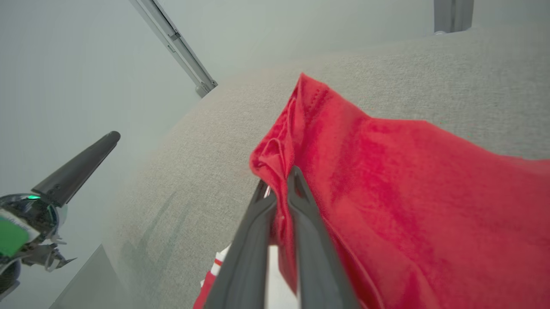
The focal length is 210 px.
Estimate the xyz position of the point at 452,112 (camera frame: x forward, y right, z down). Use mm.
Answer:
(179, 153, -36)

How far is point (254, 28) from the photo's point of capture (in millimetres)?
762

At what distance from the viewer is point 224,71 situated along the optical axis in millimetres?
1001

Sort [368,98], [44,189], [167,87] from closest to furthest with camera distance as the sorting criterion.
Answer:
[44,189] → [368,98] → [167,87]

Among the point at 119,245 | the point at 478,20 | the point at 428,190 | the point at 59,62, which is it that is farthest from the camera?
the point at 59,62

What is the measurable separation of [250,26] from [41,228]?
0.803 meters

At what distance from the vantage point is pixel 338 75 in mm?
306

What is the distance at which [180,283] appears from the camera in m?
0.216

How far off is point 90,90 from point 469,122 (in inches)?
38.91

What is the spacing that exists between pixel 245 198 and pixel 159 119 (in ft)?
2.831

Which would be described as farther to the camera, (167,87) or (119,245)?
(167,87)

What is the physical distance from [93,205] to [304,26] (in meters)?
0.959

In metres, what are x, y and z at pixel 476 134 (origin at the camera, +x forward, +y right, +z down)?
(0.156, 0.154, -0.015)

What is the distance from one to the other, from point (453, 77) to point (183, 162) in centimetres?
37.8

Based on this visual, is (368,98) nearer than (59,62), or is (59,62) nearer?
(368,98)

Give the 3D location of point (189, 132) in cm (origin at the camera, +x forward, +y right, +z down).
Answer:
(43.4, -17.5, -4.4)

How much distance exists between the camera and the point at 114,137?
0.700ft

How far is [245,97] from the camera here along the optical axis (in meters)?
0.412

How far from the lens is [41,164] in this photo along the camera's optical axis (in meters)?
0.633

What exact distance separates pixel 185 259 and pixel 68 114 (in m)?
0.796

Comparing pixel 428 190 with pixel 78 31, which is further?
pixel 78 31

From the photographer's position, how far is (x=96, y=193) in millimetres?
761

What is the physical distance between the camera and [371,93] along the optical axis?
0.803 feet
